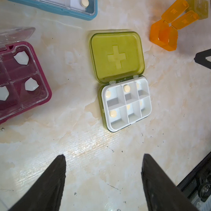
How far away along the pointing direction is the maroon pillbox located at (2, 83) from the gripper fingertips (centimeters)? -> about 6.3 centimeters
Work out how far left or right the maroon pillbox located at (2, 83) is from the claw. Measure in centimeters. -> left: 10.4 centimeters
